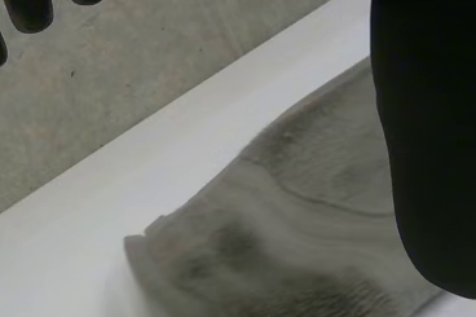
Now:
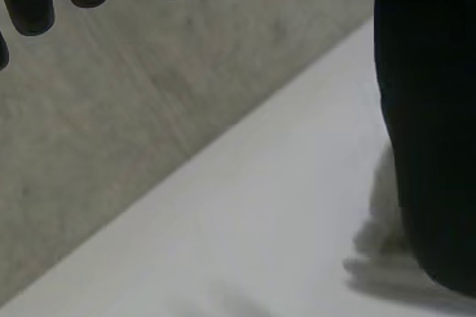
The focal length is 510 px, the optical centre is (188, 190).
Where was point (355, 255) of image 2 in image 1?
hidden
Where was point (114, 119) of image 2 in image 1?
[166, 8]
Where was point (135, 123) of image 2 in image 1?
[186, 14]
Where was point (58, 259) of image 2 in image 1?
[100, 145]
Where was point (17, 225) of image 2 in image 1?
[62, 107]
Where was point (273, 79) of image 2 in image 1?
out of view
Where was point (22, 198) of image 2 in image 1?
[69, 80]
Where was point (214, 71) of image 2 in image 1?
out of view
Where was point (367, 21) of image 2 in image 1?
out of view
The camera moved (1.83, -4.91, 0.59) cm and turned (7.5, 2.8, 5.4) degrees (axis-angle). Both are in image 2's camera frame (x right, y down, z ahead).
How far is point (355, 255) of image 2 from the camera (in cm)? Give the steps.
In image 1: hidden, so can't triangulate
Depth by eye ≈ 30.3 cm
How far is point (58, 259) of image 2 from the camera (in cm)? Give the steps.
In image 1: (100, 145)
Lens distortion: small
With the camera's turn undone = (100, 145) rotated by (-7.5, -2.8, -5.4) degrees = (74, 221)
Parallax in y = 221 - 259 = -38 px
Pixels from centre = 221 - 190 = 31 px
Depth = (focal length · move down - pixels from centre · move ahead) / parallax = (510 · (-4.91) - 31 · 0.59) / (-38) = (-2504.1 - 18.29) / (-38) = -2522.39 / (-38) = 66.4 cm
